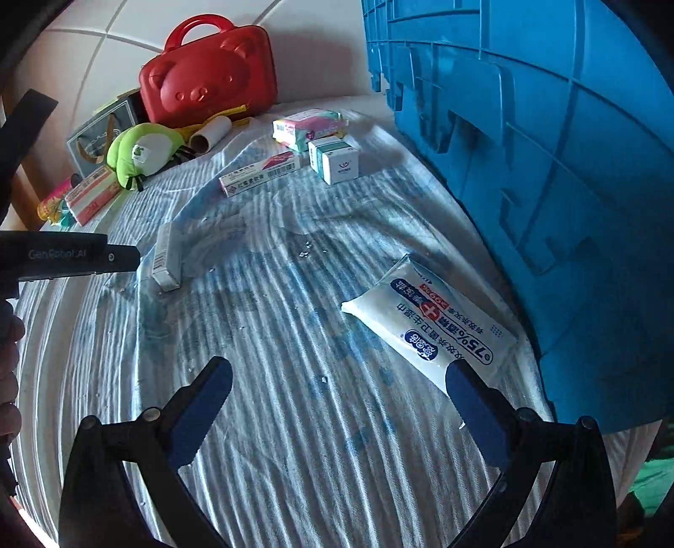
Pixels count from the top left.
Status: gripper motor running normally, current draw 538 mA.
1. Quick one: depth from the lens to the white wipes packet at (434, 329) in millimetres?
143 millimeters
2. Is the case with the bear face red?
Yes, it's red.
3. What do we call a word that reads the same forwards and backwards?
A word that reads the same in both directions is called a palindrome.
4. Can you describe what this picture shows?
A gripper is held over a striped, rumpled cloth with a white packet, several small boxes, a green toy and a red case on it, beside a large blue plastic crate.
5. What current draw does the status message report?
538 mA
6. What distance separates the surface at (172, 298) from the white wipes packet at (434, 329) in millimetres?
206 millimeters
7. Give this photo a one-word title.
Clutter
